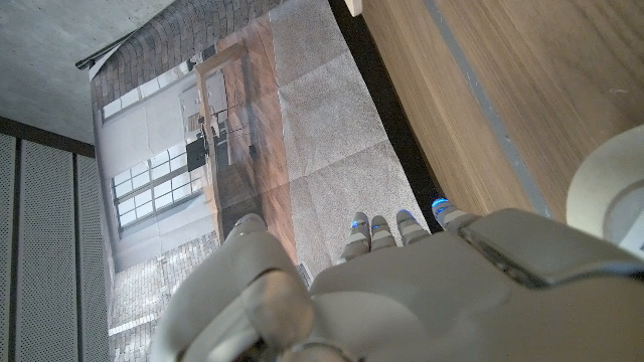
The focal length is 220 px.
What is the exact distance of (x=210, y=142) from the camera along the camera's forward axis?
0.570 m

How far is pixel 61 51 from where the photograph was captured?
2.722 ft

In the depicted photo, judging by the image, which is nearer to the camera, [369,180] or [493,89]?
[493,89]

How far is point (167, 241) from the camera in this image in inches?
21.44

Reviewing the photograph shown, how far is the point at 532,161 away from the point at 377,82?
393 millimetres

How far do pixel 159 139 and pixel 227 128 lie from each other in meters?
0.217

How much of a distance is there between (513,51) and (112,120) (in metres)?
0.944

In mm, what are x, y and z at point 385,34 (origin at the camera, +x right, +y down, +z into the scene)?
(129, -299, 459)

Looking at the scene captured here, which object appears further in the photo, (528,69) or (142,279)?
(142,279)

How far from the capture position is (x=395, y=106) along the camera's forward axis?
0.517 metres

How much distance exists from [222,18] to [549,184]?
820 mm

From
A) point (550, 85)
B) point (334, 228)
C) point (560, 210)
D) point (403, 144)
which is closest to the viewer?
point (550, 85)

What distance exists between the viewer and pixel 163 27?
708 millimetres

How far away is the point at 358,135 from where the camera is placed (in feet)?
1.559

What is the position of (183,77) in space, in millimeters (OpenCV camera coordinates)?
(-400, -302, 640)

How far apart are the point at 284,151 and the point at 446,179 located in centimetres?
33.8

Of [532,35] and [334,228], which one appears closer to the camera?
[532,35]

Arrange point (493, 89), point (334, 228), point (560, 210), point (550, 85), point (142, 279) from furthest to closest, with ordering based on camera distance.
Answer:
point (142, 279)
point (334, 228)
point (493, 89)
point (560, 210)
point (550, 85)

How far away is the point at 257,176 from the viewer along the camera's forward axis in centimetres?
51.7

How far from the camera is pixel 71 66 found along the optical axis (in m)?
0.875

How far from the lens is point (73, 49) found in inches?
32.72

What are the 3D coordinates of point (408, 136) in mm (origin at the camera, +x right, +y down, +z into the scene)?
(192, -117, 505)

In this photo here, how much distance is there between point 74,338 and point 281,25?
1.362 metres
